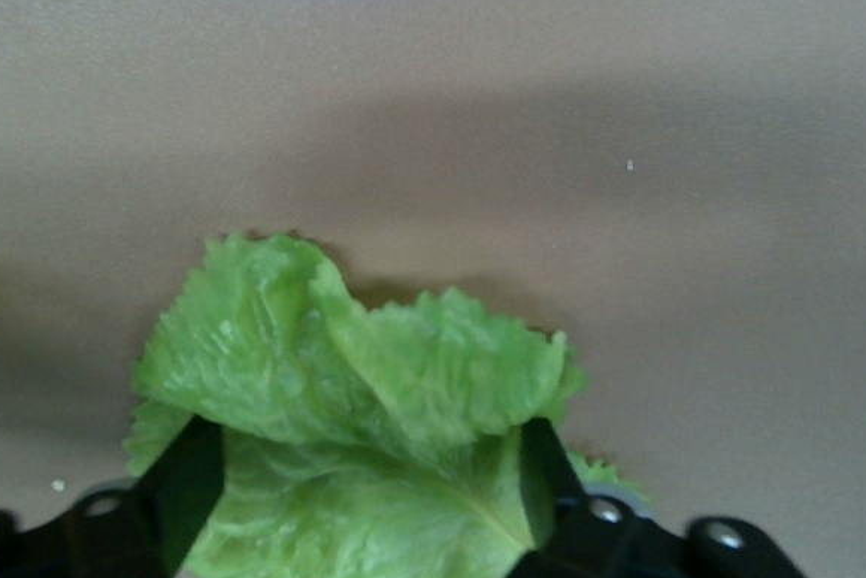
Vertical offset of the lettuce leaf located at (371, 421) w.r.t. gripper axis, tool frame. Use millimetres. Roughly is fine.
Up: 14 millimeters.
